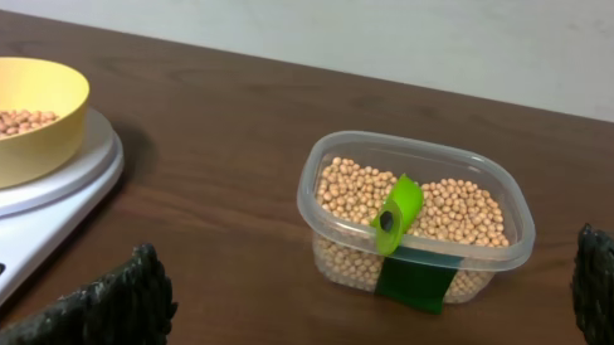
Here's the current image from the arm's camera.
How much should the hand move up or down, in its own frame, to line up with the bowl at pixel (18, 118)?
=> Go 4.3 cm down.
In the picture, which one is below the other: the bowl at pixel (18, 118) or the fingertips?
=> In the picture, the fingertips are below the bowl at pixel (18, 118).
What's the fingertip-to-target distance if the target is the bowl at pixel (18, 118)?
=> Looks like 33.4 cm.
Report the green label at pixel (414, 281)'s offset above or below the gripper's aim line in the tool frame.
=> It's 12.6 cm down in the gripper's frame.
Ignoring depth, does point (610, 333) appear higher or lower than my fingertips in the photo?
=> Point (610, 333) is lower in the photo.
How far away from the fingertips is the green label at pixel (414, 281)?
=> Estimated at 18.6 cm.
